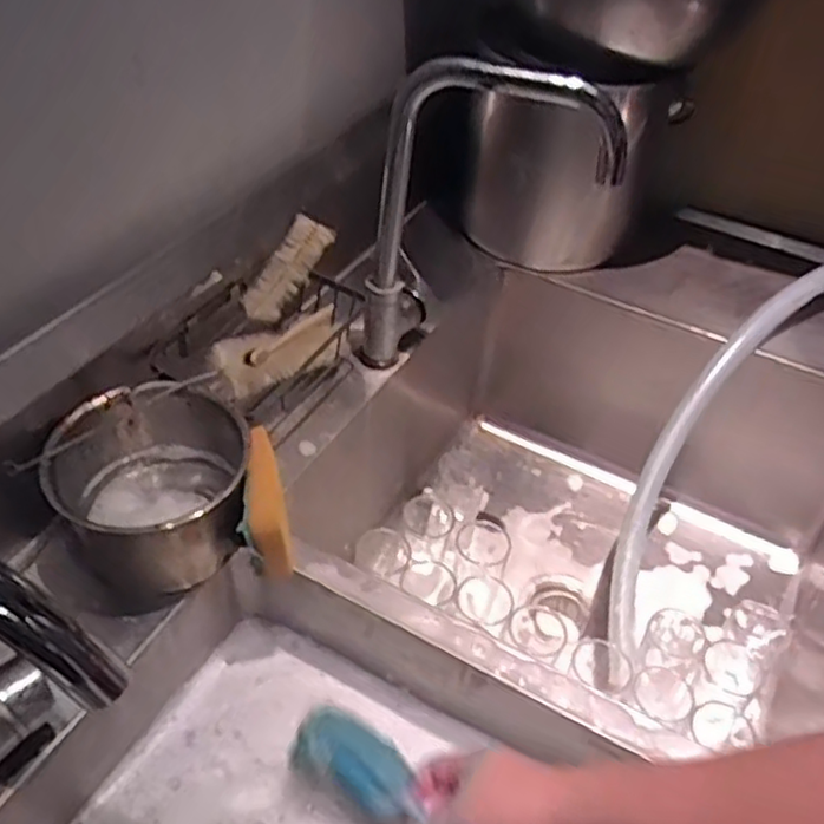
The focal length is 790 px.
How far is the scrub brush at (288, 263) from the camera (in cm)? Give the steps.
Edge pixels: (319, 222), (253, 321)
Real span parallel to the image plane ≈ 12.0 cm
Span in the image = sqrt((319 - 253)^2 + (321 - 222)^2) = 119 px
Distance from the camera = focal length * real span / span in the image = 790 * 12.0 / 119 = 79.7 cm
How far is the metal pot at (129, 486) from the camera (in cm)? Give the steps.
Edge pixels: (148, 381), (148, 604)
Real span parallel to the image plane ≈ 18.4 cm
Span in the image = 604 - 381 = 223 px
Distance from the camera = focal length * real span / span in the image = 790 * 18.4 / 223 = 65.2 cm
